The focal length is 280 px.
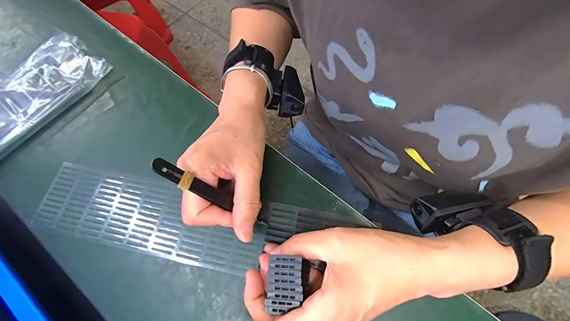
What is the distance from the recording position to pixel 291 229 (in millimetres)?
263

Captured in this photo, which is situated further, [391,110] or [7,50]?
[7,50]

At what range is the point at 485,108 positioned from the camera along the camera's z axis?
195mm

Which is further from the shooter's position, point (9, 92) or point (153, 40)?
point (153, 40)

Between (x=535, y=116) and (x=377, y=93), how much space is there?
0.111 m

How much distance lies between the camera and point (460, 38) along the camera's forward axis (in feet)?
0.594

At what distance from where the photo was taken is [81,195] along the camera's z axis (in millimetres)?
291

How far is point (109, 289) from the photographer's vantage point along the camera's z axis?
0.255 metres

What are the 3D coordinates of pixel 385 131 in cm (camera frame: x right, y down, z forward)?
(10.0, -2.9, 27.7)

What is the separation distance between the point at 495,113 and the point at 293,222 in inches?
7.12

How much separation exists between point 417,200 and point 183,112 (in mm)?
269

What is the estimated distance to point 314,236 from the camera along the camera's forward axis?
0.214 meters

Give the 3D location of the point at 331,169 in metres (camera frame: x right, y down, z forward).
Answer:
(0.075, 0.014, 0.448)

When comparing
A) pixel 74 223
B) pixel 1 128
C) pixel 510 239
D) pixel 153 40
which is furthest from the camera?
pixel 153 40

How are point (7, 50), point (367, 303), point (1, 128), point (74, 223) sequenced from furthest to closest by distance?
point (7, 50) > point (1, 128) > point (74, 223) > point (367, 303)

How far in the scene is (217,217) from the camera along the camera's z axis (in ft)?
0.730

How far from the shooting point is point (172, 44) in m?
1.352

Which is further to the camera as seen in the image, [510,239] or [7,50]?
[7,50]

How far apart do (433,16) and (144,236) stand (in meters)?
0.301

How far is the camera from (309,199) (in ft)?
0.900

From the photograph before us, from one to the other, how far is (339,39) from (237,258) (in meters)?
0.217

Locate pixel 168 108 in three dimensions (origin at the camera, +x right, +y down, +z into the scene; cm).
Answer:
(-13.8, -6.2, 33.0)

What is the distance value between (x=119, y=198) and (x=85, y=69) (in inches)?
6.71
